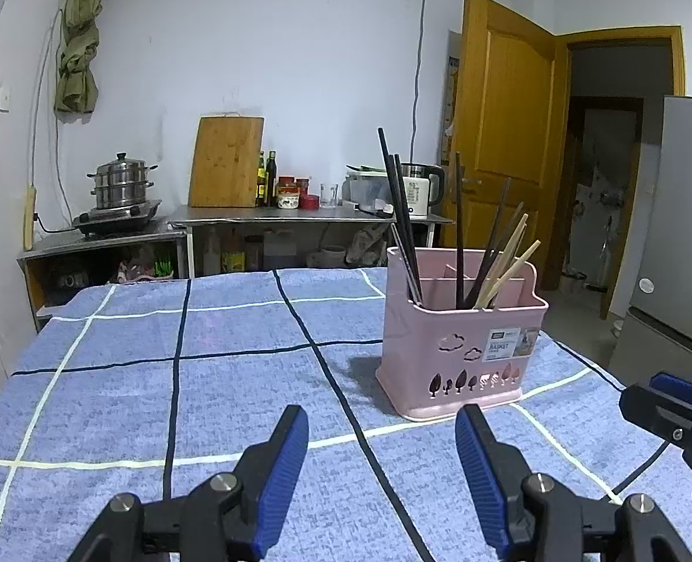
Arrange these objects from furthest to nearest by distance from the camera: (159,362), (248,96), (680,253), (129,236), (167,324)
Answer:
(248,96)
(129,236)
(680,253)
(167,324)
(159,362)

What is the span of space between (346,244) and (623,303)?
2.433 metres

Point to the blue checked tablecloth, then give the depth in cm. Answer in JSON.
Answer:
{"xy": [151, 415], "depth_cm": 28.1}

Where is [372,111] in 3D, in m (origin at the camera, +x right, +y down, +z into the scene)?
(0.121, -0.889, 1.723)

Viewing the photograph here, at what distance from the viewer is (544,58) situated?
1.516 meters

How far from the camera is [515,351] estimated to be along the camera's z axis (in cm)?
31.4

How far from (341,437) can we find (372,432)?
2.8 cm

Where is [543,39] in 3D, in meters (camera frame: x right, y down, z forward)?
(1.060, -1.423, 1.473)

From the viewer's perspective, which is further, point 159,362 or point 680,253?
point 680,253

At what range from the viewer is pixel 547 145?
1707 mm

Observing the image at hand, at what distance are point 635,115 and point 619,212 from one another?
131.9cm

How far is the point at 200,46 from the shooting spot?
4.456ft

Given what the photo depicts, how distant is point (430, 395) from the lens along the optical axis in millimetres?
305

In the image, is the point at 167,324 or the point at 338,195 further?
the point at 338,195

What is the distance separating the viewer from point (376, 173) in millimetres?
1588

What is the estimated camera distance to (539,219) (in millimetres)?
1856

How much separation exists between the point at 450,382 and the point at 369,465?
0.110 metres

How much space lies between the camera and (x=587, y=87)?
2.468m
